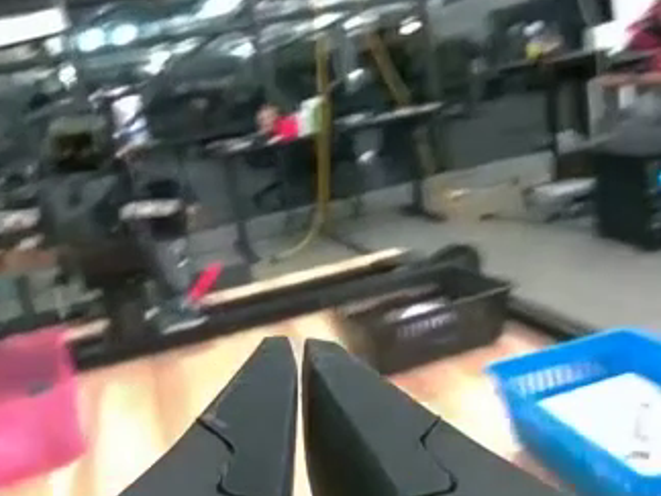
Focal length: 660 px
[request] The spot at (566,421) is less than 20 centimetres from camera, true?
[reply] no
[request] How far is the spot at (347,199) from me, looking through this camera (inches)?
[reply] 185.6
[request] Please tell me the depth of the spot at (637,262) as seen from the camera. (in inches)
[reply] 129.2
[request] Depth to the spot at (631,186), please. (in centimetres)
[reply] 342.3
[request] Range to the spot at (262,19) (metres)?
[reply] 4.345
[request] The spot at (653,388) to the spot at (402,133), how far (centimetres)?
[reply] 437.4
